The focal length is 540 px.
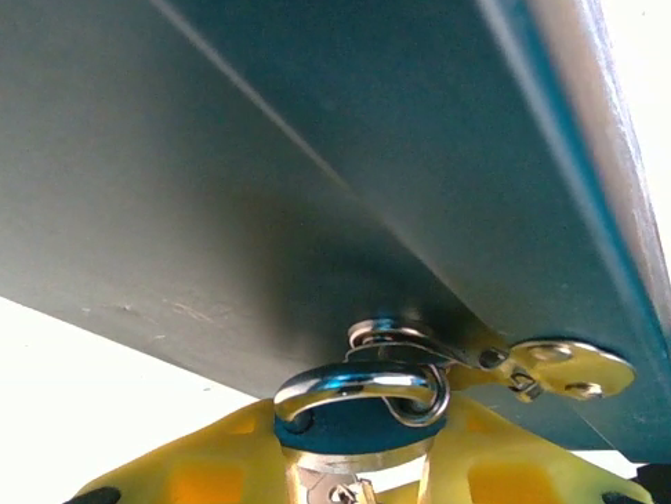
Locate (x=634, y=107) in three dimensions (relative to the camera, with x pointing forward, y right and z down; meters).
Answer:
(0.330, 0.189, -0.092)

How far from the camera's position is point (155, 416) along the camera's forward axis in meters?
0.161

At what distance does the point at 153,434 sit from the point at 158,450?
0.097m

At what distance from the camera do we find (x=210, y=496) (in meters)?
0.072

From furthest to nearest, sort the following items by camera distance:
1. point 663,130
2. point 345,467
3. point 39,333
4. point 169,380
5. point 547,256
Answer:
point 663,130 → point 169,380 → point 39,333 → point 345,467 → point 547,256

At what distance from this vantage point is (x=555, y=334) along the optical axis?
0.071 m

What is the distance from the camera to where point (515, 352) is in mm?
76

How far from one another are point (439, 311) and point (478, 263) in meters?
0.016

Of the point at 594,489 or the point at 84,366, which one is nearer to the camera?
the point at 594,489

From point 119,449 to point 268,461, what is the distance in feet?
0.343

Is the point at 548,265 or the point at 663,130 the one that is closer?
the point at 548,265

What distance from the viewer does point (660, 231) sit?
376mm

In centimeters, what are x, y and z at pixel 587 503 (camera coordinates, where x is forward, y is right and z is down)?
(6.0, 2.8, 2.8)

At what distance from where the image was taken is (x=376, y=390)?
0.070 metres

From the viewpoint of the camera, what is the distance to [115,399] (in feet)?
0.503

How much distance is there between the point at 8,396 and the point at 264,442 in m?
0.095

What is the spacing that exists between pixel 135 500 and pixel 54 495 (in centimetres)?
10.6

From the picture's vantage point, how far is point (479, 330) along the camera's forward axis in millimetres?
77

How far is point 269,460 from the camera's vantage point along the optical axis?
0.071 meters

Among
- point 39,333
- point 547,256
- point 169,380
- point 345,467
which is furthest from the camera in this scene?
point 169,380

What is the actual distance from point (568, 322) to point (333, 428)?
0.114 ft

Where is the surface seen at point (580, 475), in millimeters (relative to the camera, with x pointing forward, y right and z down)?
(65, 30, 27)
